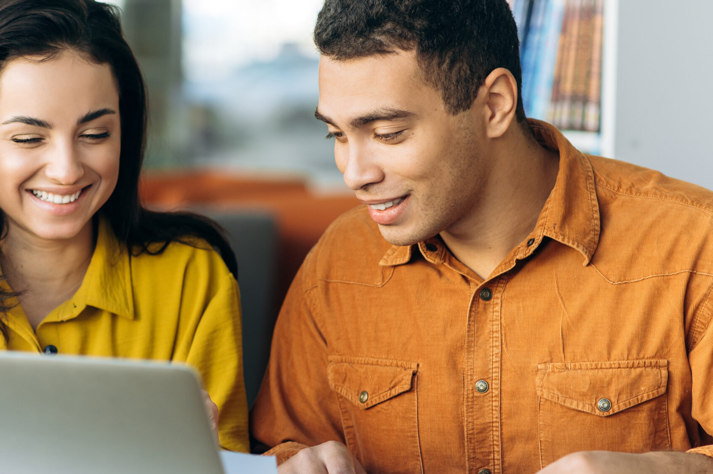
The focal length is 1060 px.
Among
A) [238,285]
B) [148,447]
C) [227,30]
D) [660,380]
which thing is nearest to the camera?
[148,447]

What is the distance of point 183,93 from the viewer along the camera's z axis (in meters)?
9.10

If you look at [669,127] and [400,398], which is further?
[669,127]

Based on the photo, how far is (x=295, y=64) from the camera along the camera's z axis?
29.0ft

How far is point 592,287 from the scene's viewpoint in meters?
1.39

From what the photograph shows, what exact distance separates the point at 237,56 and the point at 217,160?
0.89m

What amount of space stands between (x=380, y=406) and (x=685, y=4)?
947 millimetres

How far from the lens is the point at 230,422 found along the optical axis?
4.95ft

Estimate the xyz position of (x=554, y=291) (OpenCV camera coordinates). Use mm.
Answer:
(256, 71, 1398)

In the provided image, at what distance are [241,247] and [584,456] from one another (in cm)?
119

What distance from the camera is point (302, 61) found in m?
8.82

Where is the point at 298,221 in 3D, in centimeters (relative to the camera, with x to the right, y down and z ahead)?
(-14, -4, 260)

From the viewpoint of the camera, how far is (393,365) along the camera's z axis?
144 cm

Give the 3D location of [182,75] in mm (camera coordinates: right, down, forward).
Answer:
(-1493, -1392, 9092)

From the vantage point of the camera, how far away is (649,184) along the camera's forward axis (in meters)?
1.45

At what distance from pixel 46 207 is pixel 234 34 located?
7702 millimetres

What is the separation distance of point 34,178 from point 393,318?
54 cm

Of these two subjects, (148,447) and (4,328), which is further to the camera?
(4,328)

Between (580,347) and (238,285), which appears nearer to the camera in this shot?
(580,347)

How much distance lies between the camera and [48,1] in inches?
60.2

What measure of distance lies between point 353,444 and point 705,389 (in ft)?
1.54

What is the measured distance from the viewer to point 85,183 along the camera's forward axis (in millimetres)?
1476

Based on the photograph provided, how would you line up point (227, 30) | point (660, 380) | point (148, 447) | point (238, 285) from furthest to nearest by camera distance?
point (227, 30) > point (238, 285) > point (660, 380) > point (148, 447)
